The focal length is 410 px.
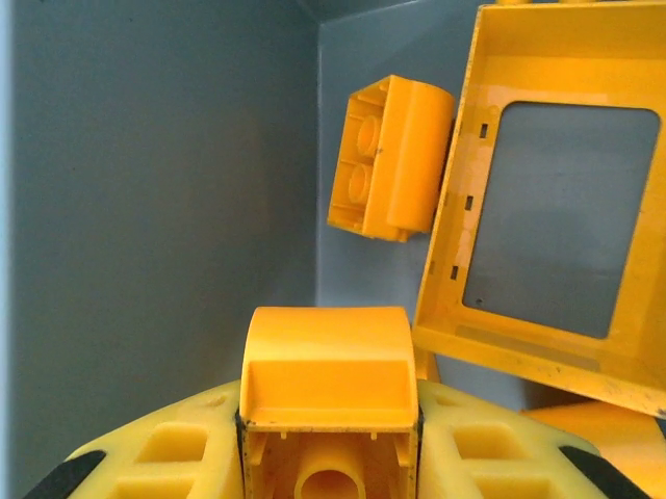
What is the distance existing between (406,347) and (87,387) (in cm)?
6.5

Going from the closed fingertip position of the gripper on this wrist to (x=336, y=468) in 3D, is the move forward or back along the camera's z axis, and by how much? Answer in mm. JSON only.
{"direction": "back", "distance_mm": 22}

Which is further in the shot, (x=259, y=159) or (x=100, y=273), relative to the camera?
(x=259, y=159)

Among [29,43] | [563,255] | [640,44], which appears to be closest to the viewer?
[29,43]

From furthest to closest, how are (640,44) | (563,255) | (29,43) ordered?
(563,255)
(640,44)
(29,43)

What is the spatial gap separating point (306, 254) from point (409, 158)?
0.060 m

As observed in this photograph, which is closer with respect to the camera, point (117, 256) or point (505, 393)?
point (117, 256)

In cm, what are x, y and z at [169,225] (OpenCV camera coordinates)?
(-3.9, -0.6, 10.1)

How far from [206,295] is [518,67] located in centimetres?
11.8

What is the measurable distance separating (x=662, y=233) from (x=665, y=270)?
0.036 feet

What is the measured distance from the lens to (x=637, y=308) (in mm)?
119

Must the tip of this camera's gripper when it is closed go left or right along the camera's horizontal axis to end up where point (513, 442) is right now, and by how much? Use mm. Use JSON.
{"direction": "right", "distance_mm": 28}

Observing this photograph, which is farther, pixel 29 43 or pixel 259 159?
pixel 259 159

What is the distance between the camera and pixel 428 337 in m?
0.120

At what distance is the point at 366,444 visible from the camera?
76 mm

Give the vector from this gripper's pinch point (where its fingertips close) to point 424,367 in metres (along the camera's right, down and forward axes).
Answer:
(0.032, 0.004, 0.046)

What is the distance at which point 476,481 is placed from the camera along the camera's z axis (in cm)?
5.5

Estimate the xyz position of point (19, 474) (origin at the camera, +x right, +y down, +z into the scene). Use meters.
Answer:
(-0.055, 0.040, 0.073)

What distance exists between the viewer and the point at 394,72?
0.156 metres

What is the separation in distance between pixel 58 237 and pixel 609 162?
0.489 feet

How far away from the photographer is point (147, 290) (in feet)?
0.314

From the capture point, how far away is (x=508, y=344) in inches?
4.67

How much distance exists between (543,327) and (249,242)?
3.95 inches

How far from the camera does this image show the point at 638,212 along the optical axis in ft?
0.403

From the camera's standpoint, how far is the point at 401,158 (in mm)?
122

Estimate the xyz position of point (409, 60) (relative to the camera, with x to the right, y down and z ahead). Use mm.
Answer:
(31, -72, 153)

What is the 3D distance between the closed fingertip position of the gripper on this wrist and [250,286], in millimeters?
52
